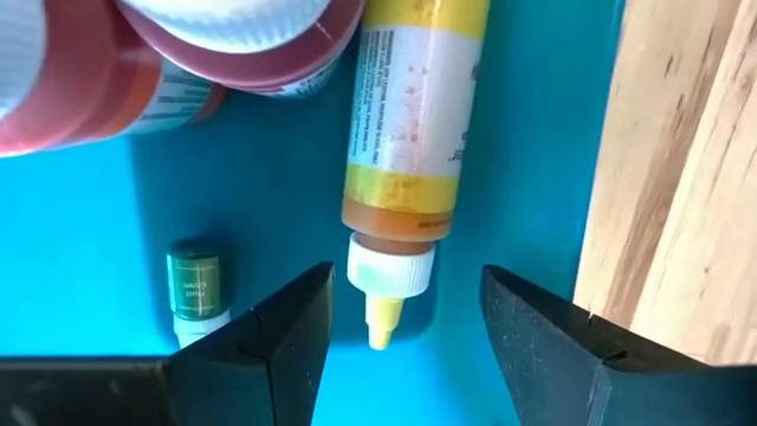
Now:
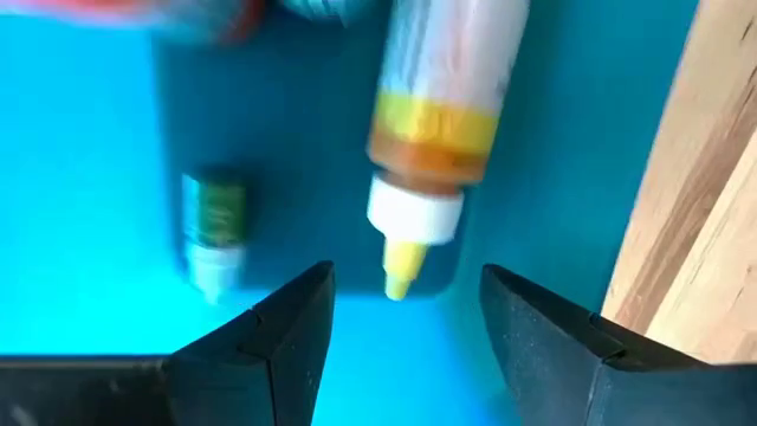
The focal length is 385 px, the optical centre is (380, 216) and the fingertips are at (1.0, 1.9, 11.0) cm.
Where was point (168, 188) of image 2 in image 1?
[148, 264]
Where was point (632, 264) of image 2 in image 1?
[602, 280]
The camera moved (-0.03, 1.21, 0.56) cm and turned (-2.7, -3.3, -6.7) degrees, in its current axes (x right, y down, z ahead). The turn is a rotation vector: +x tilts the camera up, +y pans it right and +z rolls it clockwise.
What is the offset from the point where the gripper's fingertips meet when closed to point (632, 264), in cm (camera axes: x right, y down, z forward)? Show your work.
Same point in image 1: (602, 280)
Lens distortion: small
Corrected for the turn = (602, 280) rotated by (2.7, 3.3, 6.7) degrees = (622, 291)
Parallax in y = 291 − 264 = 27 px
Pixels from centre = 291 − 216 = 75 px
Depth = (focal length × move down − pixels from centre × move ahead) / parallax = (385 × 1.21 − 75 × 0.56) / 27 = (465.85 − 42) / 27 = 423.85 / 27 = 15.7 cm
Right of the camera = (x − centre x) × depth / focal length = (632 − 380) × 15.7 / 385 = 10.3 cm
Down from the camera = (y − centre y) × depth / focal length = (264 − 216) × 15.7 / 385 = 2.0 cm
Offset = (right, down, depth) − fingertips = (10.3, 2.0, 15.7) − (1.0, 1.9, 11.0) = (9.3, 0.1, 4.7) cm
Would the fingertips close on that exact spot? no
